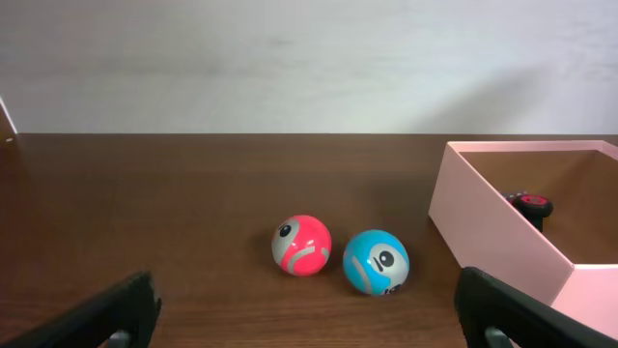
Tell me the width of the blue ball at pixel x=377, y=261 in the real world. 5.6 centimeters
